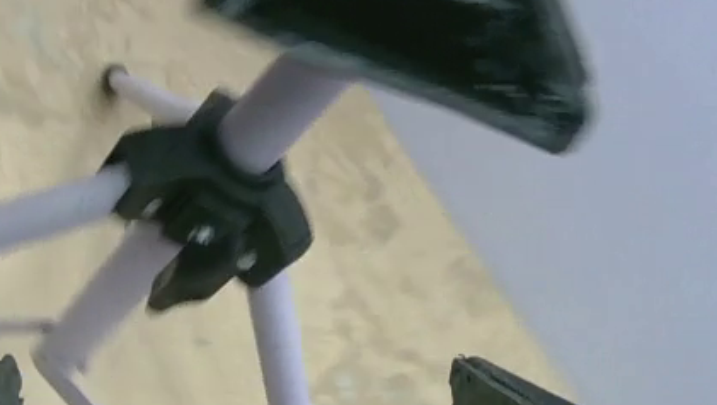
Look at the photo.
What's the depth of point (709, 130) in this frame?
approx. 58.6cm
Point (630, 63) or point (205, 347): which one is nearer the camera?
point (205, 347)
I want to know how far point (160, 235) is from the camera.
approx. 20.7cm
